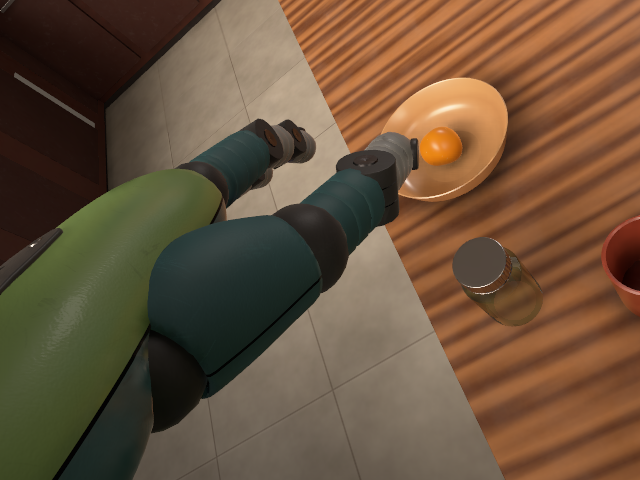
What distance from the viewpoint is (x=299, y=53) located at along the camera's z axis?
8.248 ft

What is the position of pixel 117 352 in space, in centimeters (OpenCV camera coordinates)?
(-3.2, 1.8, 8.5)

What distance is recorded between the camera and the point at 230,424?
184.3 cm

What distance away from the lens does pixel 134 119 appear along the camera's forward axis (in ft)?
10.603

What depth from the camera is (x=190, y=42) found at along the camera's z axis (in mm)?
3220

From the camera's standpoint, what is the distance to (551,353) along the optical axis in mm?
619

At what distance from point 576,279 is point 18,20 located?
3.271m

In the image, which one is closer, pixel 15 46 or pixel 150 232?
pixel 150 232

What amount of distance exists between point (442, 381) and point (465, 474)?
0.786 ft

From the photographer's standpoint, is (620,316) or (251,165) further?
(620,316)

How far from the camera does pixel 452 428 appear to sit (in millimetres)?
1407

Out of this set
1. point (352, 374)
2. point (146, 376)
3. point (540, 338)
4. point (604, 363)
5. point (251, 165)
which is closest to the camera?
point (146, 376)

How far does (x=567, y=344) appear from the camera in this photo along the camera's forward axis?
61.3cm

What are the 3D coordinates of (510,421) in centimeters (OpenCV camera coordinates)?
(21.9, 20.8, 61.5)

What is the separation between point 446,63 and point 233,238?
2.871 feet

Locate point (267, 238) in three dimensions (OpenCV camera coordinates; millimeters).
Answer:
(-11, 0, 112)

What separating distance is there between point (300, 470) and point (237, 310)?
166.1cm

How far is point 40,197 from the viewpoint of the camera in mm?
2499

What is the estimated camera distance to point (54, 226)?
97.10 inches

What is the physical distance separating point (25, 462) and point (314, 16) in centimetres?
123.3

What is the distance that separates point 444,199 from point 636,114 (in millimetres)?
258

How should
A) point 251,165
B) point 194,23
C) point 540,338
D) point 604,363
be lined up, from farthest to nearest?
point 194,23, point 540,338, point 604,363, point 251,165

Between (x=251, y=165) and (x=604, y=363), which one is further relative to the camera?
(x=604, y=363)
